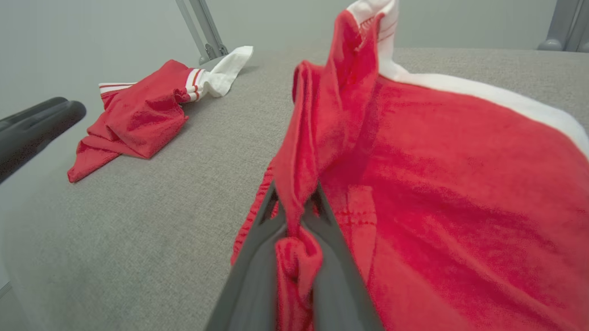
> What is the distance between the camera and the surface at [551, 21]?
51.9 cm
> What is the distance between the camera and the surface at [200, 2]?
92.8 cm
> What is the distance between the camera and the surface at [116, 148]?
33.9 cm
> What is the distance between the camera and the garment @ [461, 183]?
12.4 cm
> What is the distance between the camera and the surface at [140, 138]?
30.5 cm
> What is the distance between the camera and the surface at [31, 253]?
28.0 cm
